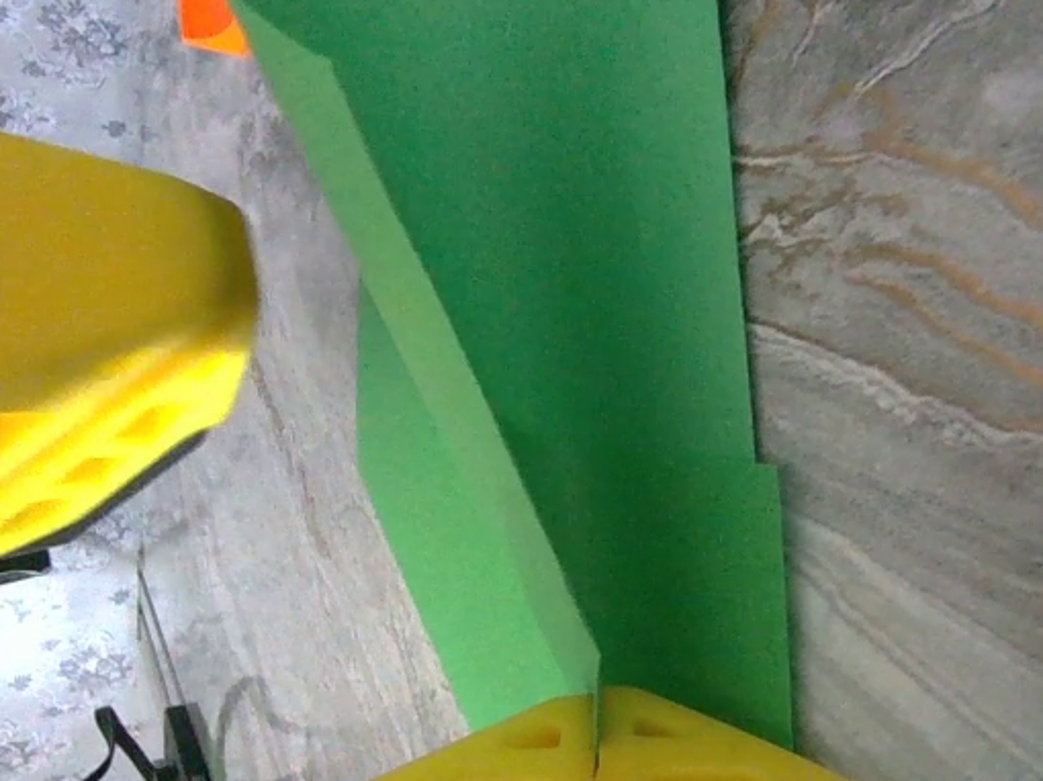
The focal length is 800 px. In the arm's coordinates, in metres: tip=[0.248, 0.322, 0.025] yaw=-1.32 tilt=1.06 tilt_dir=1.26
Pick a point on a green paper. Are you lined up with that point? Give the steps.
Green paper: pixel (506, 107)
Going straight down, the gripper lands at: (664, 715)
Error right in the image ≈ -0.009 m
Error up in the image ≈ 0.077 m
Image right, in the arm's axes = (cos(yaw), sin(yaw)) = (cos(-1.32), sin(-1.32)) = (0.248, -0.969)
Image up, in the arm's axes = (-sin(yaw), cos(yaw)) = (0.969, 0.248)
Move = error right × image right + error up × image up = -0.009 × (0.248, -0.969) + 0.077 × (0.969, 0.248) = (0.072, 0.028) m
New position = tip + move = (0.248, 0.322) + (0.072, 0.028) = (0.320, 0.350) m
Length of the move = √(0.072² + 0.028²) = 0.077 m
Lined up (within 0.02 m)? 0.077 ≥ 0.02, so no
